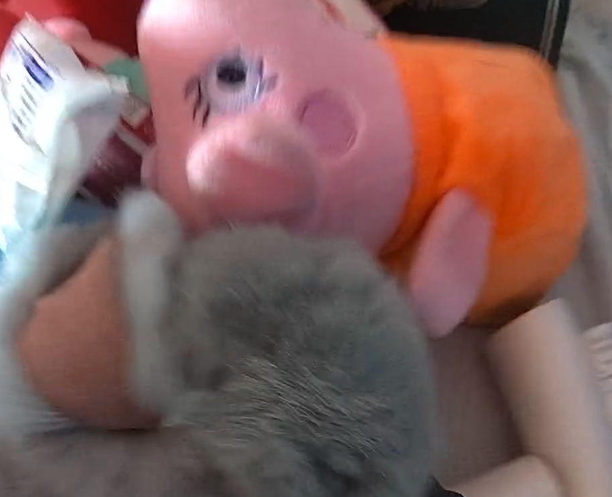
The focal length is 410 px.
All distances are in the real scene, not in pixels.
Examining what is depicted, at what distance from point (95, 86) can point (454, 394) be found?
16.8 centimetres

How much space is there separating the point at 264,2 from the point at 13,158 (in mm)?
81

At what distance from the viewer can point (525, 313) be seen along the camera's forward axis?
150mm

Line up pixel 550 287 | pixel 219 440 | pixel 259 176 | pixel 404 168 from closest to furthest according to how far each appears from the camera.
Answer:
1. pixel 219 440
2. pixel 259 176
3. pixel 404 168
4. pixel 550 287

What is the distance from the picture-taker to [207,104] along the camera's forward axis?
9.7cm

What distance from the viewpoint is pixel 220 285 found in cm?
6.1

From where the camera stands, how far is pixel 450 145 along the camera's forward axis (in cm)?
11.8

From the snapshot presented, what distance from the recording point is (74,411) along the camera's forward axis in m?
0.054

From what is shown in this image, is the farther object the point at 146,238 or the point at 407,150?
the point at 407,150

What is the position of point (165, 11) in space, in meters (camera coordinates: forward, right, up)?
(0.098, -0.034, 0.068)

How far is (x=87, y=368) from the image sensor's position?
0.055m

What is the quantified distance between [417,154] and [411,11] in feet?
0.617

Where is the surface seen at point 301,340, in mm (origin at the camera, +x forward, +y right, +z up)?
(62, -1, -14)

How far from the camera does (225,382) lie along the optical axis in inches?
2.29

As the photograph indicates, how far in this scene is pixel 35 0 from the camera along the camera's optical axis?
166 millimetres

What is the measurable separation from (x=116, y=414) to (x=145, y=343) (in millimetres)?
13

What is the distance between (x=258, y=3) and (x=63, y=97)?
0.189 feet

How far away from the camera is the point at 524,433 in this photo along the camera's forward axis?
13.6cm

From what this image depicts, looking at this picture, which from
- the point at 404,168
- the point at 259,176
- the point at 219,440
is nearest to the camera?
the point at 219,440

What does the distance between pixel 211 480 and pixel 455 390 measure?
137 millimetres

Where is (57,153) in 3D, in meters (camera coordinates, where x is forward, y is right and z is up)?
(0.087, -0.059, 0.026)

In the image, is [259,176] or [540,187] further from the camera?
[540,187]

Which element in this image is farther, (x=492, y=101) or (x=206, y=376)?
(x=492, y=101)
